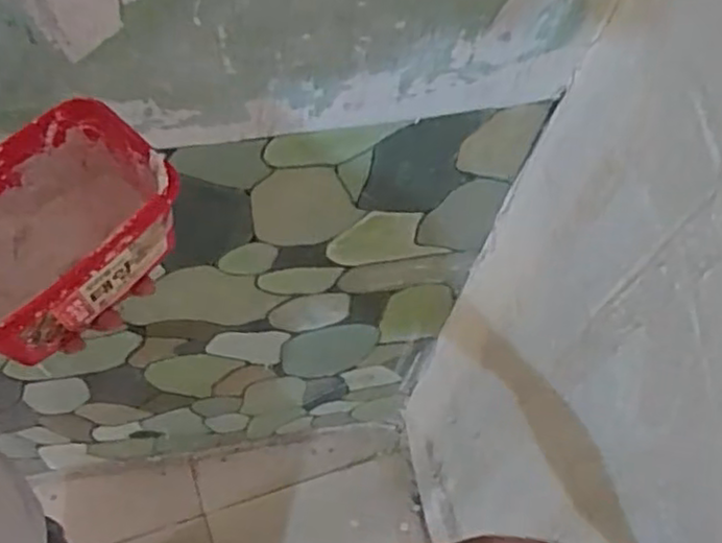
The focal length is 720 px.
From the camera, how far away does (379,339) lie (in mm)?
1118

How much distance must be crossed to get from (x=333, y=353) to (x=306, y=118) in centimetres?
56.3

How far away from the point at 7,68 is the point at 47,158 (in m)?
0.10

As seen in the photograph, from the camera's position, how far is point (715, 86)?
0.49 meters

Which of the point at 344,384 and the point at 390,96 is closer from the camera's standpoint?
the point at 390,96

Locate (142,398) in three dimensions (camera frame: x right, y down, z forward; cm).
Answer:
(-35.3, 20.5, 112.1)

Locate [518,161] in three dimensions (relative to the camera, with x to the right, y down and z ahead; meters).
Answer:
(0.160, -0.113, 0.766)

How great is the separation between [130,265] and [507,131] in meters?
0.42

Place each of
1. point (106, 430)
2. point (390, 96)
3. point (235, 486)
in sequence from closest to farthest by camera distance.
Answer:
point (390, 96)
point (106, 430)
point (235, 486)

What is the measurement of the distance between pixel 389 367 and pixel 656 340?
694mm

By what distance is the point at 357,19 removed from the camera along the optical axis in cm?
53.8

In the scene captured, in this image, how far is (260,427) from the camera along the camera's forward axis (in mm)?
1380

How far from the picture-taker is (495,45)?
60.0cm

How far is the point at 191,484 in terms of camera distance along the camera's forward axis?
56.88 inches

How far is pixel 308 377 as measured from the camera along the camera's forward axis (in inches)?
47.17

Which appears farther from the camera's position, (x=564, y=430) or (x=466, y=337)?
(x=466, y=337)

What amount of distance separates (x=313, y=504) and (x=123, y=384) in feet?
1.82

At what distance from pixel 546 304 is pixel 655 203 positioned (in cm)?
23.9

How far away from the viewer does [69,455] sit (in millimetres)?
1291

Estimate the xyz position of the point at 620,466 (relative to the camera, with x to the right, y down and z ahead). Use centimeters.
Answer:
(23.5, 17.8, 66.9)

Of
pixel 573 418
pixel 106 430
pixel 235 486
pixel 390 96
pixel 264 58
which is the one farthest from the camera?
pixel 235 486

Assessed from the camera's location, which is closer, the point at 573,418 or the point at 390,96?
the point at 390,96

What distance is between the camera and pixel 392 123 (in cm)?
65.9
